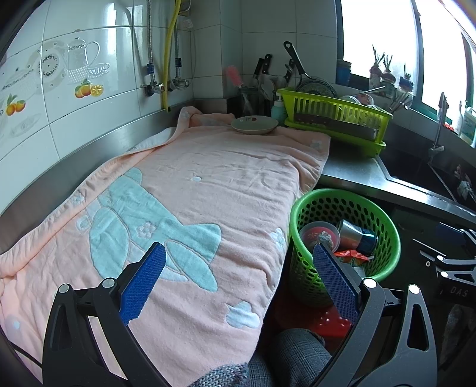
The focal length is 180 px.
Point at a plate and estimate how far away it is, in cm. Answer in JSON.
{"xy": [250, 124], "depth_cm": 70.1}
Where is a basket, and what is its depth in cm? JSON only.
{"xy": [333, 112], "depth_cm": 50.9}
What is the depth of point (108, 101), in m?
0.400
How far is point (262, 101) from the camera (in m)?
0.762
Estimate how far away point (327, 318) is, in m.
0.372
